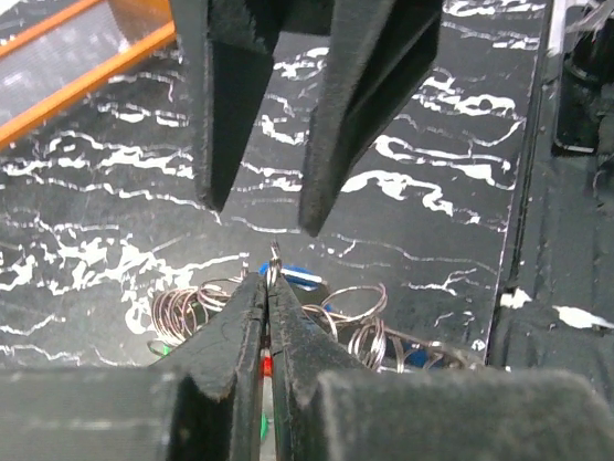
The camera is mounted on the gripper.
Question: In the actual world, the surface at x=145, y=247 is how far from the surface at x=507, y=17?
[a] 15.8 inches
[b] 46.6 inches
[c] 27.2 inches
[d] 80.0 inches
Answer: a

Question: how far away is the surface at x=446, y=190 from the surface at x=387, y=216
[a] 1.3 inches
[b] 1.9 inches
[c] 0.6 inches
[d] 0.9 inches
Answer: b

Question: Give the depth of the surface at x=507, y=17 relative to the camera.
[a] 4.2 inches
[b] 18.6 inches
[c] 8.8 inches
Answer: b

